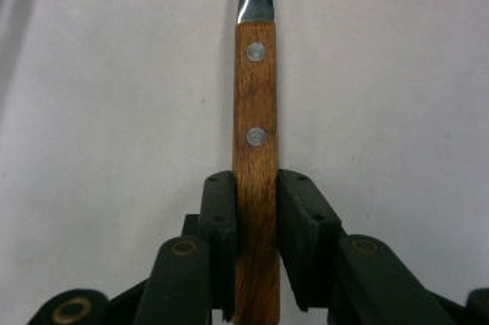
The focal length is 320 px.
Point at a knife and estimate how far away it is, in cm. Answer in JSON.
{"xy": [256, 142], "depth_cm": 9.0}
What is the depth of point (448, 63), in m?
0.109
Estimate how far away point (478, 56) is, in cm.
10.8
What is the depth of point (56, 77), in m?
0.117
